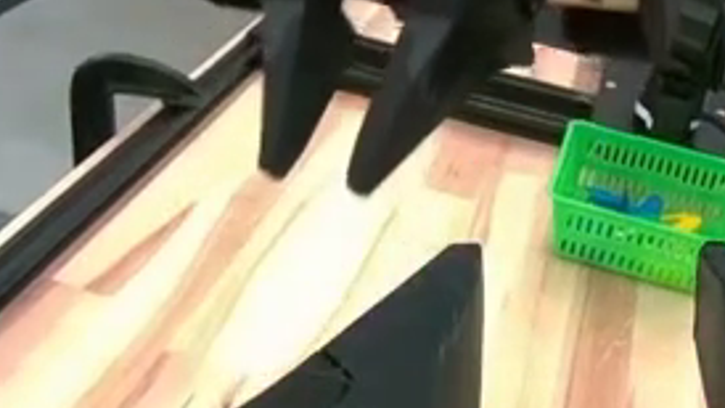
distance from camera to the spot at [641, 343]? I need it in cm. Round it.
I'd estimate 54cm.
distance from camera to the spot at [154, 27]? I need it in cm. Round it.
I'd estimate 259cm.
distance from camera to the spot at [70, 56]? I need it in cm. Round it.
I'd estimate 241cm.
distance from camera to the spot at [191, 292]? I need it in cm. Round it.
I'd estimate 55cm.
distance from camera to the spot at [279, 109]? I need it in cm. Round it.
I'd estimate 28cm.
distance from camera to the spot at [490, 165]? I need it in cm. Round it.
I'd estimate 69cm.
